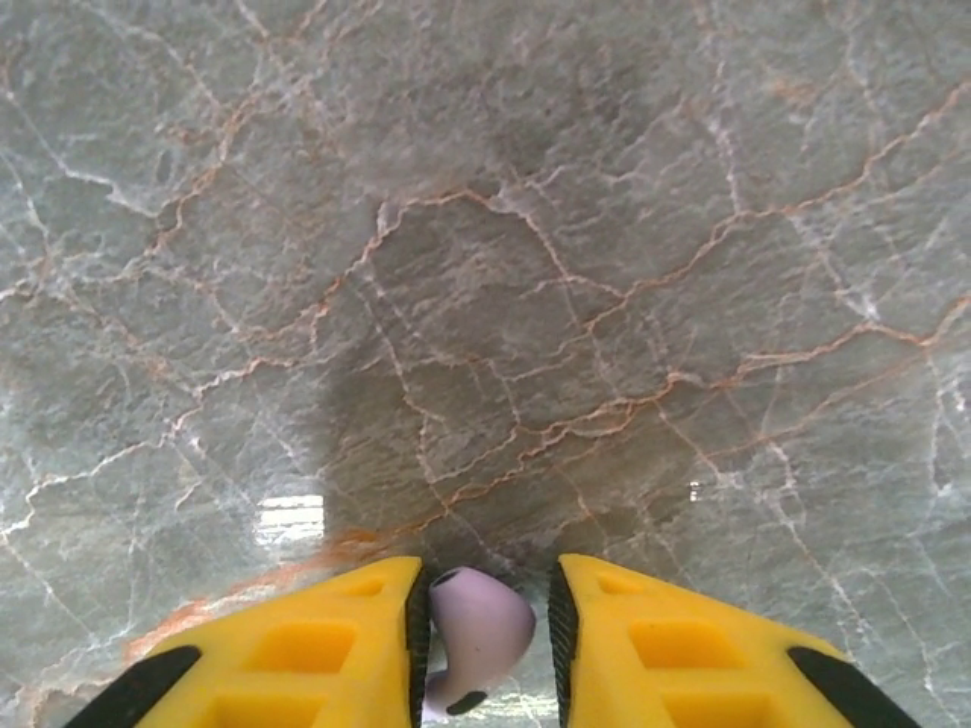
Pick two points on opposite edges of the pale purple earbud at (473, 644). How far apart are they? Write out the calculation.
Physical span ≈ 1.3 cm
Edge pixels: (441, 643), (529, 647)
Span in pixels = √((529 − 441)² + (647 − 643)²) = 88 px
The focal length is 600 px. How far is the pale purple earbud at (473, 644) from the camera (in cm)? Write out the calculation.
Depth = focal length × physical span / span in pixels = 600 × 1.3 / 88 = 8.9 cm
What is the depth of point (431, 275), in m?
0.078
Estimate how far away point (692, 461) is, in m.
0.085
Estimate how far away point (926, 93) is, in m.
0.069
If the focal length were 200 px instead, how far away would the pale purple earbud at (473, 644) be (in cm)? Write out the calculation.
Depth = focal length × physical span / span in pixels = 200 × 1.3 / 88 = 3.0 cm
